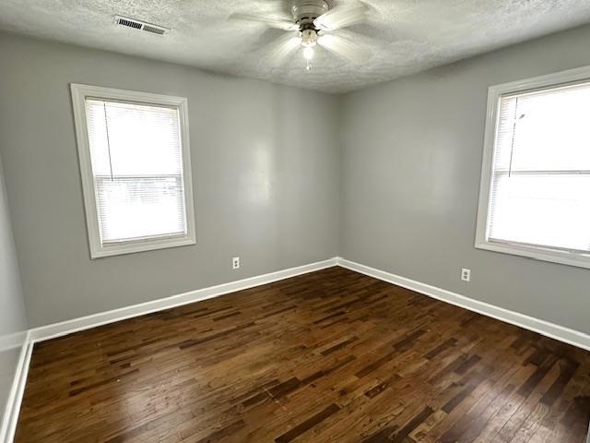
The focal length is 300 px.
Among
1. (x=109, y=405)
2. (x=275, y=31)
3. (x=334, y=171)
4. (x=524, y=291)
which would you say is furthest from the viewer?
(x=334, y=171)

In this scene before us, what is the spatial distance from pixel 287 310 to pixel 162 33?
2.76 m

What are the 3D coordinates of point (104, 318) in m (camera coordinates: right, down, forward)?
(-1.87, 0.95, 2.90)

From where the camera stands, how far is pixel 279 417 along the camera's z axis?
1760 millimetres

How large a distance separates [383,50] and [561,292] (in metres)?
2.65

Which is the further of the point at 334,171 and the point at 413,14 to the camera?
the point at 334,171

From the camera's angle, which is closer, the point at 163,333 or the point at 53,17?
the point at 53,17

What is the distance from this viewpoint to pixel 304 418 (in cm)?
175

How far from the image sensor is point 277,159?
391 centimetres

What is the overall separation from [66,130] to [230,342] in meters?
2.34

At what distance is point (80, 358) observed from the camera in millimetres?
2359

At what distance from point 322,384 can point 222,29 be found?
8.96 feet

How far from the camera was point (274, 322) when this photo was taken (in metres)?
2.91

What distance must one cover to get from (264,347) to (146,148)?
7.35 ft

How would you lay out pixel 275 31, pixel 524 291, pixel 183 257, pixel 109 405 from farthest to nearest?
pixel 183 257, pixel 524 291, pixel 275 31, pixel 109 405

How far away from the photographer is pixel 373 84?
3850 mm

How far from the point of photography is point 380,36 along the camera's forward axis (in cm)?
244

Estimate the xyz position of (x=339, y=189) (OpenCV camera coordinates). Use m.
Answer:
(0.69, -0.49, 4.59)

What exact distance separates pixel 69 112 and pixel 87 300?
1722 millimetres

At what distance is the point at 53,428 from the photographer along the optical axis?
5.57 ft

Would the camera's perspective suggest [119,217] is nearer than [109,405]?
No

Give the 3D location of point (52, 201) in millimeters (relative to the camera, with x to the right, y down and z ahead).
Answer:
(-2129, -174, 2588)

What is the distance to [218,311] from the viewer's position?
3146mm
